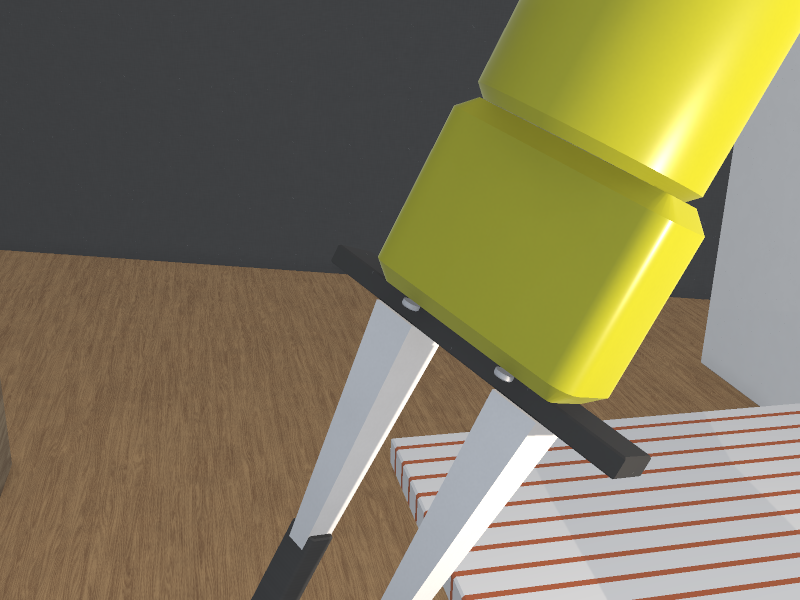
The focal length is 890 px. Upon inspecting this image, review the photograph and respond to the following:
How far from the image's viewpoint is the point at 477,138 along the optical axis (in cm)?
22.1

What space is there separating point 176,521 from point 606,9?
221.1 centimetres

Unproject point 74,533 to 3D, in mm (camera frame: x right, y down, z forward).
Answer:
(-794, 570, 2161)

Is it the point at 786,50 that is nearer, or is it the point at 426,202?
the point at 786,50

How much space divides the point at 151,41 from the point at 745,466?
3617 mm

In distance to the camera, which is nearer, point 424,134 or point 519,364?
point 519,364

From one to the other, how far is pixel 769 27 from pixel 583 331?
7.5cm

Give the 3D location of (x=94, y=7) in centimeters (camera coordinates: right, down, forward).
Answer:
(-134.4, -128.7, 389.8)

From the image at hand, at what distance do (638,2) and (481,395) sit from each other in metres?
2.804

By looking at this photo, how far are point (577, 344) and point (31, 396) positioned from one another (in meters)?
2.943

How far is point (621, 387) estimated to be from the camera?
304.0 centimetres

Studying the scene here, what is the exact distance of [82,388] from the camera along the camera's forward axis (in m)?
2.921

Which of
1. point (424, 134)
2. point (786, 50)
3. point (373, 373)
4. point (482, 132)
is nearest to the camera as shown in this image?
point (786, 50)

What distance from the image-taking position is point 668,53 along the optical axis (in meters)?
0.182

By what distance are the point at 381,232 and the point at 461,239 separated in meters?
3.841

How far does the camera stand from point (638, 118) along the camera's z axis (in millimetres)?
186

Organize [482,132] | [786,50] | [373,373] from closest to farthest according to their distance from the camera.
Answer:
[786,50] → [482,132] → [373,373]

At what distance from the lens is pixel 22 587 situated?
1.966 meters

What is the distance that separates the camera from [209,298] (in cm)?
377.7

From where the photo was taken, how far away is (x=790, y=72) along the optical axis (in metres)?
2.688

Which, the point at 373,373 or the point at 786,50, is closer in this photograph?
the point at 786,50

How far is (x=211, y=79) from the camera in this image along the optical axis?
3929 mm

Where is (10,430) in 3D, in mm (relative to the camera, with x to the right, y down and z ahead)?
(-1161, 389, 2640)
